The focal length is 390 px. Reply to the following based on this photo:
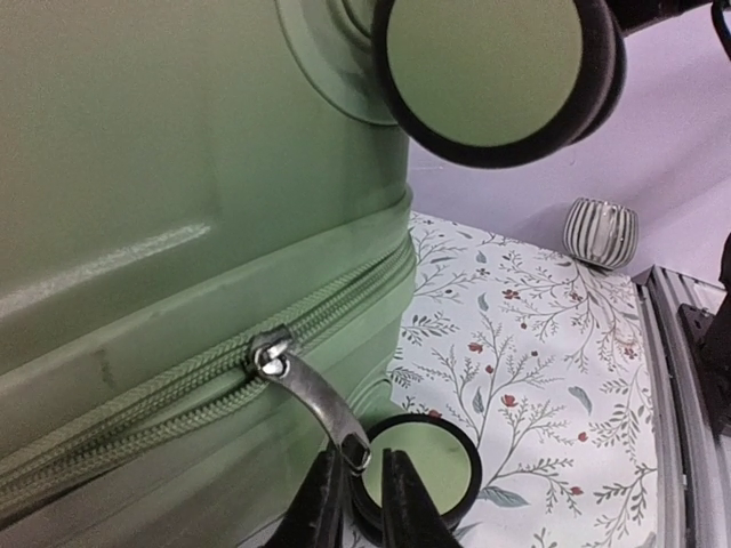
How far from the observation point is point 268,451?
0.113 m

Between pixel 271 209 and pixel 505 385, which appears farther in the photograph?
pixel 505 385

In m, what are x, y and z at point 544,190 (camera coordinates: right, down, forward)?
(0.251, -0.109, 0.490)

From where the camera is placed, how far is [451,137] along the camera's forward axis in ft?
0.258

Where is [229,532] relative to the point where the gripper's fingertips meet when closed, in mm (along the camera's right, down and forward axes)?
(-48, 42, 18)

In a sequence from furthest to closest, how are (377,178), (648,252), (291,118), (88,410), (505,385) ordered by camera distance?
(648,252), (505,385), (377,178), (291,118), (88,410)

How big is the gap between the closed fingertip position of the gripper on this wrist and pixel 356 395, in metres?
0.059

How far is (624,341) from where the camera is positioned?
0.297 metres

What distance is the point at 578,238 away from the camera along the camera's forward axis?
41.9 cm

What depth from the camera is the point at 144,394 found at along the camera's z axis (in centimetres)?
7.1

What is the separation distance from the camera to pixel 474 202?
0.543 meters

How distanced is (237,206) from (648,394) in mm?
316

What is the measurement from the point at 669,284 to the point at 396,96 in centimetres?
50.8

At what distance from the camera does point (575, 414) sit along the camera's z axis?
22.5cm

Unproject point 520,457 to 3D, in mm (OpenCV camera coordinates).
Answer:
(93, 111, 198)

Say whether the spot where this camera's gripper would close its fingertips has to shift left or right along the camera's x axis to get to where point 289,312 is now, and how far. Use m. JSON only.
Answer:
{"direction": "left", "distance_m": 0.019}

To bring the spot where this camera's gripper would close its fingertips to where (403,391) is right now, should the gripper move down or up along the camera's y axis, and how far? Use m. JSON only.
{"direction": "down", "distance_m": 0.027}

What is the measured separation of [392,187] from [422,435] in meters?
0.103

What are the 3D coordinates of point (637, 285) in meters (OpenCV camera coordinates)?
(0.372, 0.023, 0.436)

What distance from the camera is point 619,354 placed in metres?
0.282

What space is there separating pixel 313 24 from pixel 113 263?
68mm

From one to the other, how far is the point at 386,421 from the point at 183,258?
0.118 metres

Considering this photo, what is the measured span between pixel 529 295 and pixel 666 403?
17.1 cm

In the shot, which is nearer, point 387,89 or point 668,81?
point 387,89

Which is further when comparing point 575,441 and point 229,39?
point 575,441

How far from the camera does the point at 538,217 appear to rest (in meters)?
0.507

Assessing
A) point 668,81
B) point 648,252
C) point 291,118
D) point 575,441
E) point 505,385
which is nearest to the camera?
point 291,118
